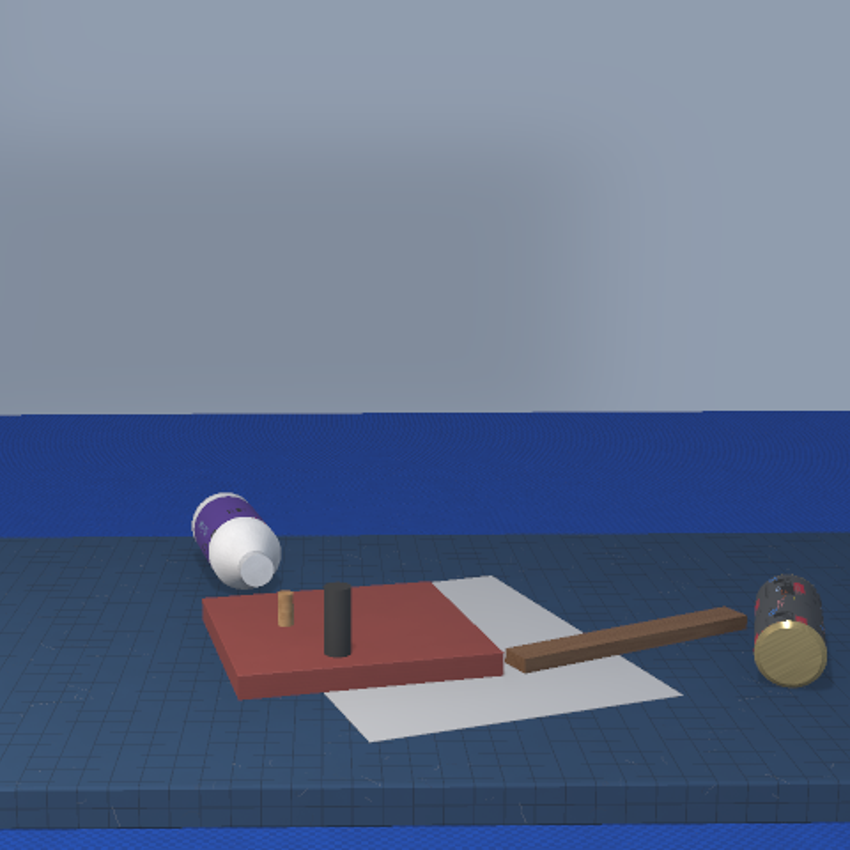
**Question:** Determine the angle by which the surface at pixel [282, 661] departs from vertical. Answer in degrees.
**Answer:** 90 deg

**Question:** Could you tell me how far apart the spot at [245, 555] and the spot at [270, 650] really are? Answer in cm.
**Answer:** 18 cm

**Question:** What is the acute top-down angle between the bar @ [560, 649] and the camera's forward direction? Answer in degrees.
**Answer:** 59 deg

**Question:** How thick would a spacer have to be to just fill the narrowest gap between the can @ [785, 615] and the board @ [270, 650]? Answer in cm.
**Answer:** 19 cm

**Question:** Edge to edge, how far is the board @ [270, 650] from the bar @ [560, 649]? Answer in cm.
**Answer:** 1 cm

